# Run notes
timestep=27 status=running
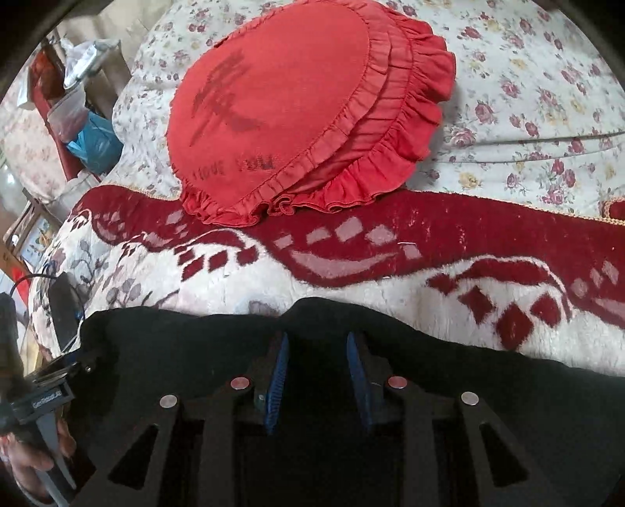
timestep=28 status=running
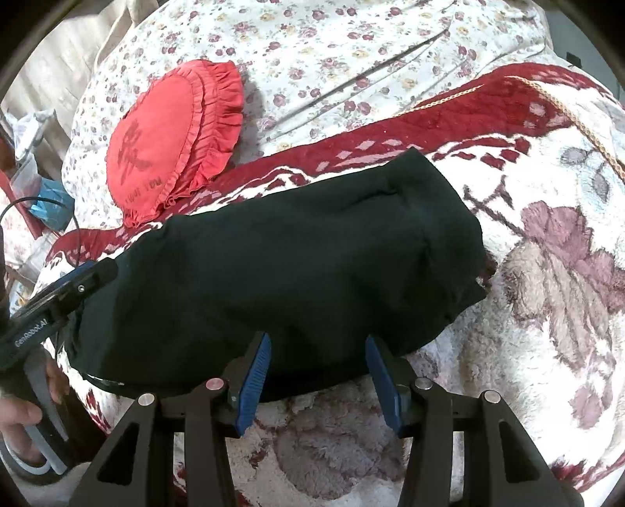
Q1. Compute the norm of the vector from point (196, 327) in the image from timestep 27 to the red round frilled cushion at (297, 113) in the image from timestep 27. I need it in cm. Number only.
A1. 20.1

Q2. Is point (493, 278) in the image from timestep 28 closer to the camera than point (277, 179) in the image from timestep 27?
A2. yep

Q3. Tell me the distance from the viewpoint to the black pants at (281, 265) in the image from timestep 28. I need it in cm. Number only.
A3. 15.0

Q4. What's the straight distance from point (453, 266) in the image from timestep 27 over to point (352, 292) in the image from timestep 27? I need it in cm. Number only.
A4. 7.4

